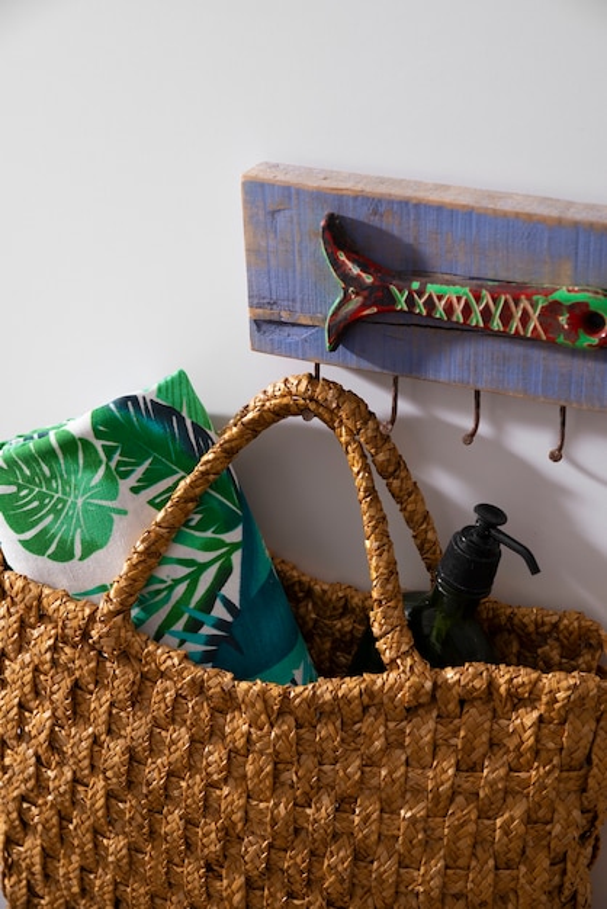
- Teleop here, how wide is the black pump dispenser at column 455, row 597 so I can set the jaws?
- roughly 5.9 cm
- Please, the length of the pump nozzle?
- It measures roughly 5.3 cm.
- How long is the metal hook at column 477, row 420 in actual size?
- I make the metal hook at column 477, row 420 about 3.2 cm.
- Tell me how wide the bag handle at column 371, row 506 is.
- I'd say 18.6 cm.
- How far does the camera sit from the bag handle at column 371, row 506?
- 105.0 cm or so.
